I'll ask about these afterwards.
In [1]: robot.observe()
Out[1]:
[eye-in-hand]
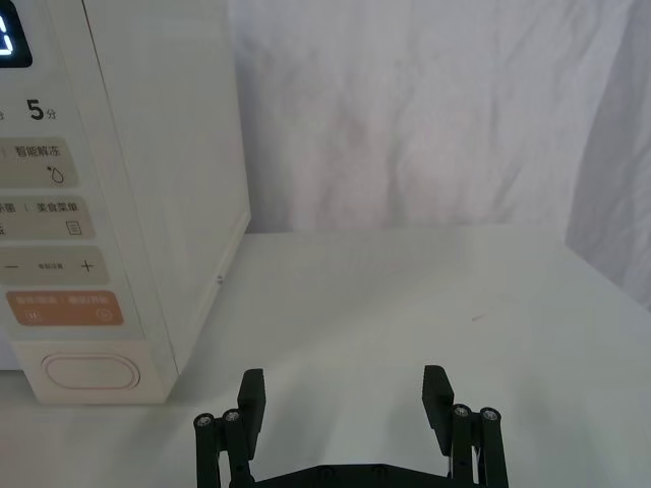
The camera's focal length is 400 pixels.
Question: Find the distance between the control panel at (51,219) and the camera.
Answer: 19 cm

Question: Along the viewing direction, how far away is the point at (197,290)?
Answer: 31 cm

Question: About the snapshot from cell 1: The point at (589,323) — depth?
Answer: 33 cm

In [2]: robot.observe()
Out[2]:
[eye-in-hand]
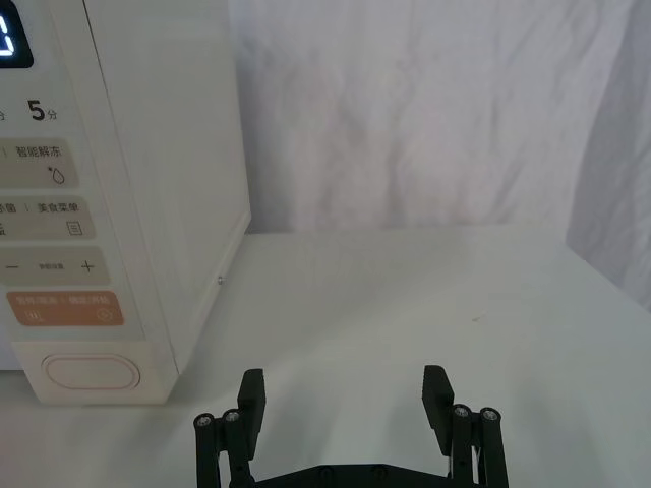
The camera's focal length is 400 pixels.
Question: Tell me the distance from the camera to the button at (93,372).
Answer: 24 cm

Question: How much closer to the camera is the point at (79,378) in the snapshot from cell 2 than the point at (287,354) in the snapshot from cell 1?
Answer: 7 cm

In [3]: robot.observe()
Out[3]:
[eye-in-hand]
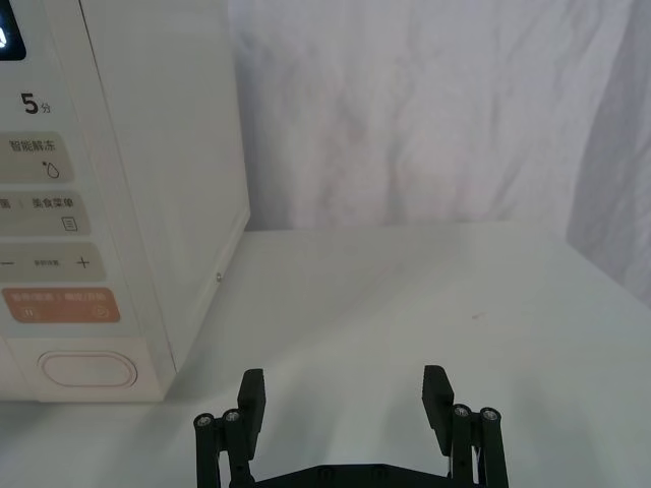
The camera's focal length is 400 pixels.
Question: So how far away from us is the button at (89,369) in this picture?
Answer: 24 cm

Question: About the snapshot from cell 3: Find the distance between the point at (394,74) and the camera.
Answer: 48 cm

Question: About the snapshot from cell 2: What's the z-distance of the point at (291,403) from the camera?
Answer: 27 cm

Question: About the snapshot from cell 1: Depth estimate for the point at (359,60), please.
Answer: 47 cm

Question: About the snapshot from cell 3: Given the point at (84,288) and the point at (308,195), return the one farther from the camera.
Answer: the point at (308,195)

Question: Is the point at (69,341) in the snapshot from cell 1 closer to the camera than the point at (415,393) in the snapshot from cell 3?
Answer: yes

